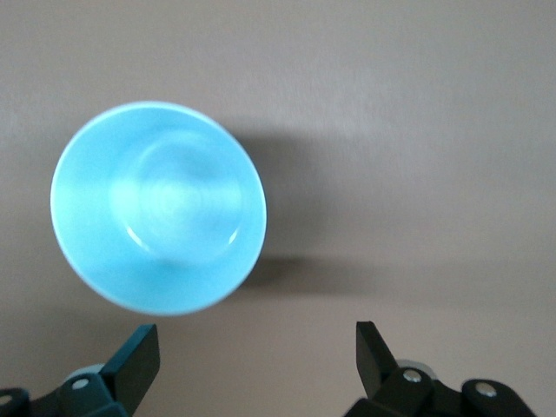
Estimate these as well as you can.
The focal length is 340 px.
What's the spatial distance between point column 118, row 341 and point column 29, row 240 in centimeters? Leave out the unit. 9.9
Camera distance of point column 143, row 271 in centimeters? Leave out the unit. 22.8
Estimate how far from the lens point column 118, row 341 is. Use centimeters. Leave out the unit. 25.7
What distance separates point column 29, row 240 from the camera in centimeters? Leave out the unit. 24.0
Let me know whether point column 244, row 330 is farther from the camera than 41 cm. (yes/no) No
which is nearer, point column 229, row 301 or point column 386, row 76 point column 386, row 76
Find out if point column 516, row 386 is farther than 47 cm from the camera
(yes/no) No
